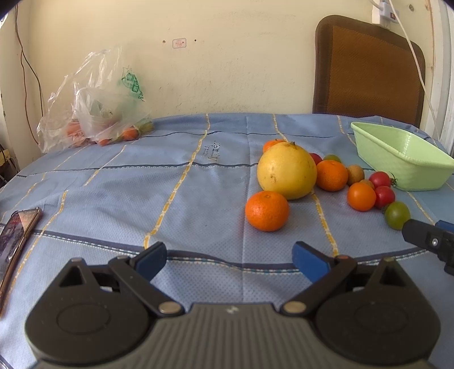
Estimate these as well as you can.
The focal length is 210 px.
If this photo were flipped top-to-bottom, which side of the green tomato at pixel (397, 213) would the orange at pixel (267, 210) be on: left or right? left
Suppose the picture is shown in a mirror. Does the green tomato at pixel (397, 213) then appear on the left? yes
